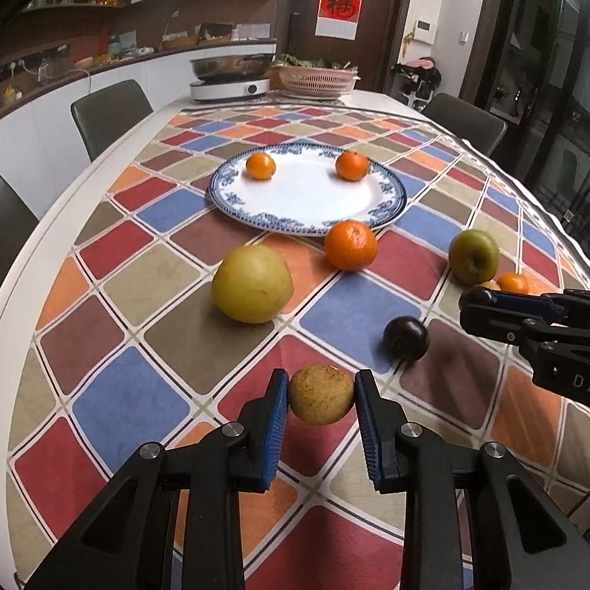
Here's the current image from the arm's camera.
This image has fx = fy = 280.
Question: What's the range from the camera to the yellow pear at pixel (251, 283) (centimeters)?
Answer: 15.2 cm

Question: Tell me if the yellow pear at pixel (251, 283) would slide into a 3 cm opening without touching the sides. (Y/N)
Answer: N

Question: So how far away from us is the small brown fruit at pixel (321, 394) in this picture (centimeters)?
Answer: 10.4 cm

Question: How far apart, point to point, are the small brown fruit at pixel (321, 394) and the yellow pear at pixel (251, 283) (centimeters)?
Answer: 7.7 cm

